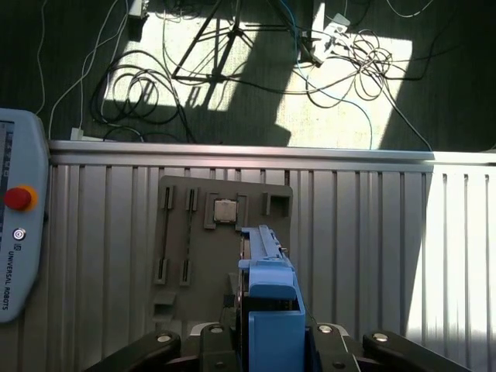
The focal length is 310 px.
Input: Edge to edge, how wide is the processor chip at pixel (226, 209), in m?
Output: 0.035
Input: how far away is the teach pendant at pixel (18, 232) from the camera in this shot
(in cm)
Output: 42.0
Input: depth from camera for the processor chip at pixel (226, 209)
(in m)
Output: 0.466
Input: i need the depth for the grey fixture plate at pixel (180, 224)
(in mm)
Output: 466
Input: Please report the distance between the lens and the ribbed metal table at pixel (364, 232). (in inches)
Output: 20.1
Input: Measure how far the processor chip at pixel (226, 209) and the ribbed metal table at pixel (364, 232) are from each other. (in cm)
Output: 23.5
